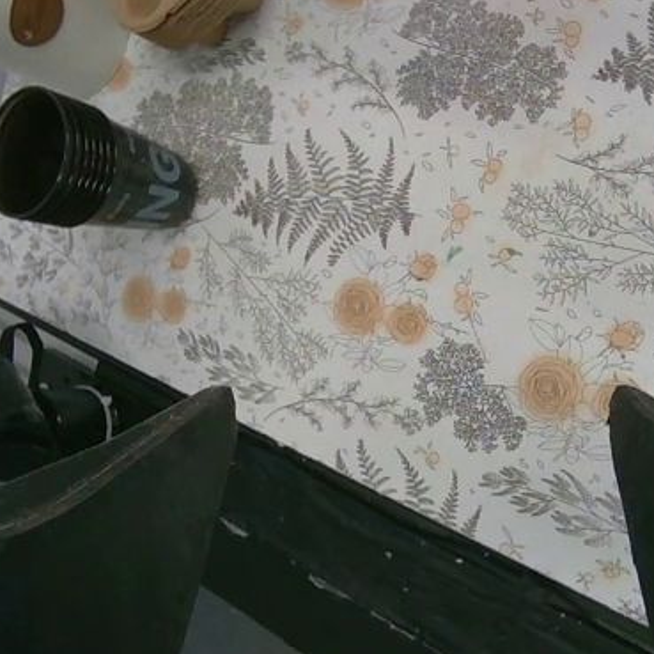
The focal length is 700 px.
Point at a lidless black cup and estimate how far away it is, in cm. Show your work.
Position in the image: (64, 165)
Opposite edges: (80, 224), (100, 111)
Span in the image = √((100 − 80)² + (224 − 111)²) = 115 px
Actual span ≈ 7.8 cm
Distance = focal length × actual span / span in the image = 700 × 7.8 / 115 = 47.5 cm
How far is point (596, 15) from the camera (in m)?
0.427
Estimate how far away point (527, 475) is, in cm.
43.0
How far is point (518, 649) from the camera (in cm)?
42.7
